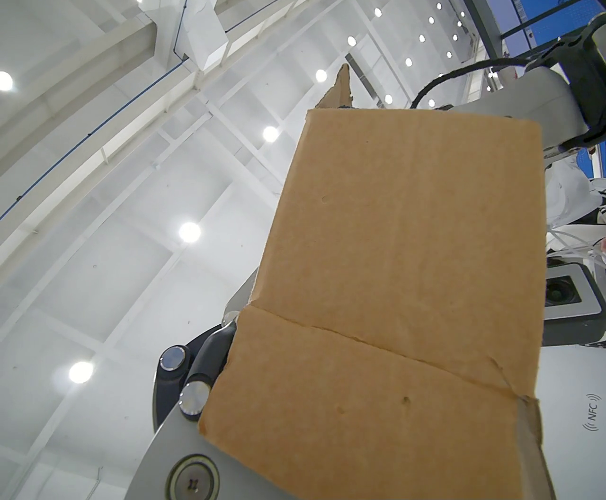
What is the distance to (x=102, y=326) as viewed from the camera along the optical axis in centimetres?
371.2

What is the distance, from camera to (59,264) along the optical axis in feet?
11.250

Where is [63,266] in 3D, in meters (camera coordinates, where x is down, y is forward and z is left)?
(0.251, 3.475, 3.337)

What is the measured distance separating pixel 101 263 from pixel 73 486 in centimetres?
393.0

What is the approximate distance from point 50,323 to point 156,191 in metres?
2.588

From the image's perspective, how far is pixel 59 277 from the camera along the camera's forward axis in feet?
11.363

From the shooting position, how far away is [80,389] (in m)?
3.621

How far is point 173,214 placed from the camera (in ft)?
13.242

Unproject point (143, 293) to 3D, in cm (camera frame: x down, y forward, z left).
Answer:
(73.7, 388.0, 232.0)

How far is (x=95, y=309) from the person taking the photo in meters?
3.662

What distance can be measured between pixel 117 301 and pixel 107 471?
3.109 meters

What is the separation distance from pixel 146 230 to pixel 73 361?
2342 millimetres

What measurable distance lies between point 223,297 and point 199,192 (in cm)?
200.6

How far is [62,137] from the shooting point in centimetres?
331.0

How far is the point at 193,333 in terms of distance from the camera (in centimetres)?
420.8

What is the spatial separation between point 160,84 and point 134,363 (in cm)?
457.3

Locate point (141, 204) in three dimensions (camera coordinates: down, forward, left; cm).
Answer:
(-76.8, 385.2, 235.6)

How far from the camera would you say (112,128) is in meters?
3.127
